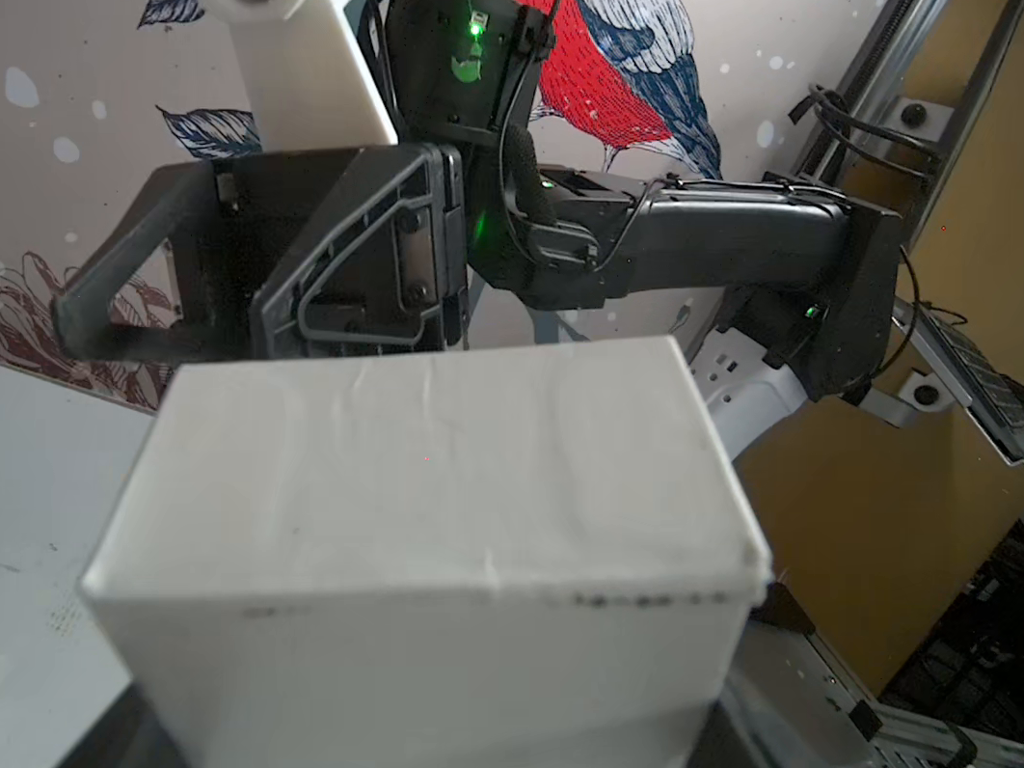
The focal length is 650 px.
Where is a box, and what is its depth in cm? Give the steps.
Location: (427, 578)
Opposite edges: (98, 619), (767, 579)
Apparent span = √((767 - 98)² + (619 - 579)²) = 670 px
True span ≈ 6.9 cm
Depth = focal length · true span / apparent span = 650 · 6.9 / 670 = 6.7 cm
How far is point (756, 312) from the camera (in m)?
0.456
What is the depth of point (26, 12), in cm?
58.8
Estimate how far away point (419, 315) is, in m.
0.195
